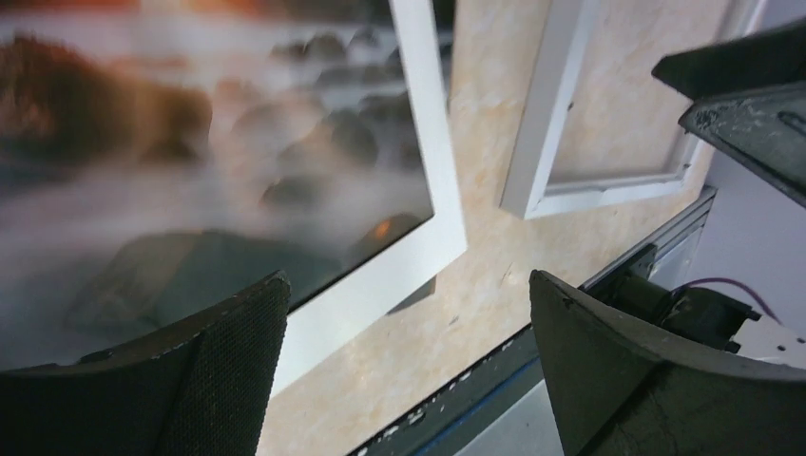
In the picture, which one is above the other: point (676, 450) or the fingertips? The fingertips appear above point (676, 450) in the picture.
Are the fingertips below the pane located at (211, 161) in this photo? Yes.
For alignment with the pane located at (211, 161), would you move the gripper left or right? Pretty sure it's left.
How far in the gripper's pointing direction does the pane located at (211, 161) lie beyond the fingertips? 6.2 cm or so.
